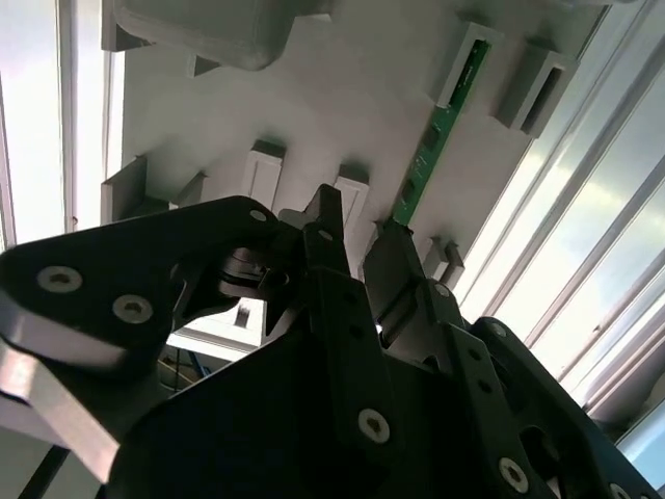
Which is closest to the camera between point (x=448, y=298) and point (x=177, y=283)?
Point (x=177, y=283).
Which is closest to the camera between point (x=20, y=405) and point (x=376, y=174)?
Point (x=20, y=405).
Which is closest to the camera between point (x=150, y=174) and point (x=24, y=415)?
Point (x=24, y=415).
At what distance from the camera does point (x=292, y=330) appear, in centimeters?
8.9 cm.
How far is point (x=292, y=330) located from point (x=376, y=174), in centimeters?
15.1 cm.
